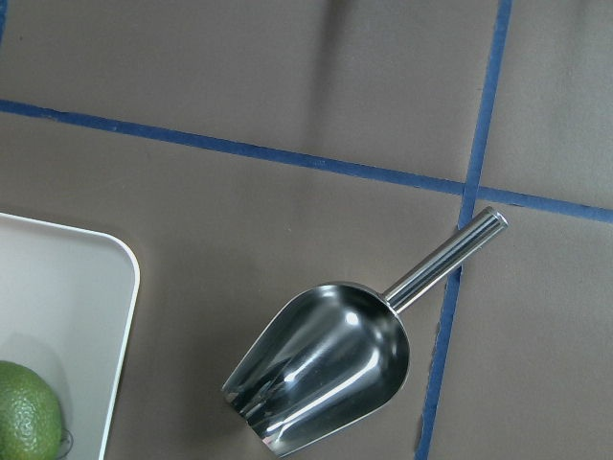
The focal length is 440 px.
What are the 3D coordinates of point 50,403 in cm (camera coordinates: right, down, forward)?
(-19.1, 13.0, 32.7)

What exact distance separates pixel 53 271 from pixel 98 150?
0.339ft

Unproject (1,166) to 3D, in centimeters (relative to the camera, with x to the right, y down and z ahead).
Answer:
(-25.1, -5.1, 36.2)

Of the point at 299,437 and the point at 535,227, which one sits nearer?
the point at 299,437

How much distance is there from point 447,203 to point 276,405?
20.3 centimetres

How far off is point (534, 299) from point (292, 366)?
194mm

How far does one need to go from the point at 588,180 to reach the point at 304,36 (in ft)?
0.824

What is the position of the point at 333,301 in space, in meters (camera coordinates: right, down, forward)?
(0.019, 0.052, 0.316)

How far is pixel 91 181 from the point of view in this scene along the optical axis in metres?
0.359

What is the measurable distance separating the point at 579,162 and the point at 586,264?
0.079 metres

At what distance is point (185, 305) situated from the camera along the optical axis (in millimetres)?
354

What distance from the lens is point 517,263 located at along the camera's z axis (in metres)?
0.345

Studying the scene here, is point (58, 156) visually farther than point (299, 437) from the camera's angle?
Yes

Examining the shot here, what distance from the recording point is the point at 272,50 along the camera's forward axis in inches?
14.05

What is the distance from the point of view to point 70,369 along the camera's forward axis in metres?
0.351

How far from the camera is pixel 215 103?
357 millimetres

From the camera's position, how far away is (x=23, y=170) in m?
0.361

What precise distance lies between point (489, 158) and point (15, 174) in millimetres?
382

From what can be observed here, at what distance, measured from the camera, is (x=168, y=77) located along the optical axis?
359mm

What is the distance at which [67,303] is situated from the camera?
0.353 meters

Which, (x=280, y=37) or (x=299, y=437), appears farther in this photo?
(x=280, y=37)
